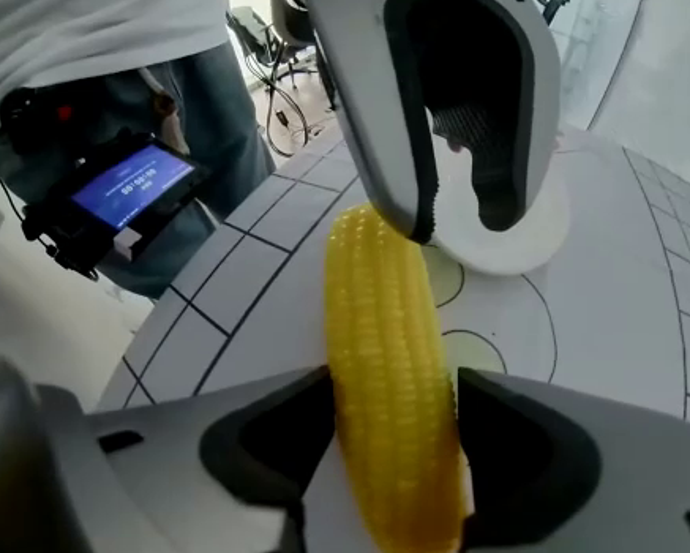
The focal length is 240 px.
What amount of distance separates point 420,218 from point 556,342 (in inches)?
4.57

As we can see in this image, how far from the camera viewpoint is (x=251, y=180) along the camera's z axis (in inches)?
13.69

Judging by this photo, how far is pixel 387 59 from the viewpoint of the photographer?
2.02 inches

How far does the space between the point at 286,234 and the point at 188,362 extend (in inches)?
4.33

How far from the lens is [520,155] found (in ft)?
0.210

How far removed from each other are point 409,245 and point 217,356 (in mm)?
131

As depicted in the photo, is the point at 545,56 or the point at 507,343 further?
the point at 507,343

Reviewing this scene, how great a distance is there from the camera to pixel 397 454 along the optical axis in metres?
0.069

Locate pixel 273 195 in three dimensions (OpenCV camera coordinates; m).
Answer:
(-0.066, -0.072, 0.208)

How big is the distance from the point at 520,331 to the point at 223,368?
173mm

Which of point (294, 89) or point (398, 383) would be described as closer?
point (398, 383)

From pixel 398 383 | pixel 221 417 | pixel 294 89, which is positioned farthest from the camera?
pixel 294 89

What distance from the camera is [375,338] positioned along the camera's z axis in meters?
0.090

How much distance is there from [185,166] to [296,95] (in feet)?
9.888

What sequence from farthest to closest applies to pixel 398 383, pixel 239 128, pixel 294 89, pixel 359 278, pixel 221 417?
pixel 294 89 > pixel 239 128 > pixel 359 278 > pixel 398 383 > pixel 221 417

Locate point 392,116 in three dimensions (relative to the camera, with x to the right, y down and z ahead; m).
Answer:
(0.012, -0.044, 0.057)

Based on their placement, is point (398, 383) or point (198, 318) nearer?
point (398, 383)

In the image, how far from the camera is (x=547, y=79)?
5.4cm

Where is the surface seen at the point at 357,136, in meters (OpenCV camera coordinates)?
(0.002, -0.038, 0.060)

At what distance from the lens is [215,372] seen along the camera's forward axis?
0.137 m

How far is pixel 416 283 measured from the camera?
99mm

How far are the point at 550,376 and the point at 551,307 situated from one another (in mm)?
43

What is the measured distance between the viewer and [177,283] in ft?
0.581
